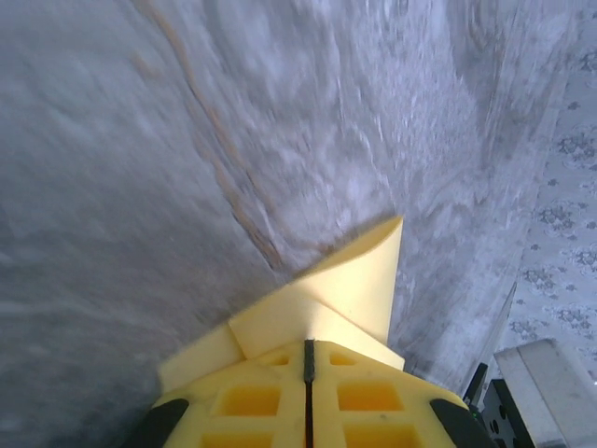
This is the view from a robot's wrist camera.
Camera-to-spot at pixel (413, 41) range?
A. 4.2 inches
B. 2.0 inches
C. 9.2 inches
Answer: A. 4.2 inches
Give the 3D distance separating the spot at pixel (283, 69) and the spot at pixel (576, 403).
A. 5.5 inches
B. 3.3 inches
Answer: A. 5.5 inches
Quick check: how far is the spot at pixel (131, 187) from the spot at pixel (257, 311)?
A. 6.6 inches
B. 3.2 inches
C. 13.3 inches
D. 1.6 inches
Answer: D. 1.6 inches
